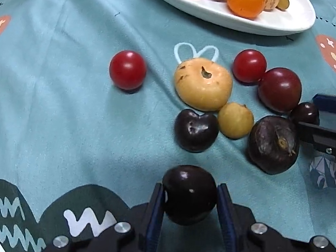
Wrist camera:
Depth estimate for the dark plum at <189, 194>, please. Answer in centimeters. 10.9 centimeters
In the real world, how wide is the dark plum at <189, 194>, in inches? 1.1 inches
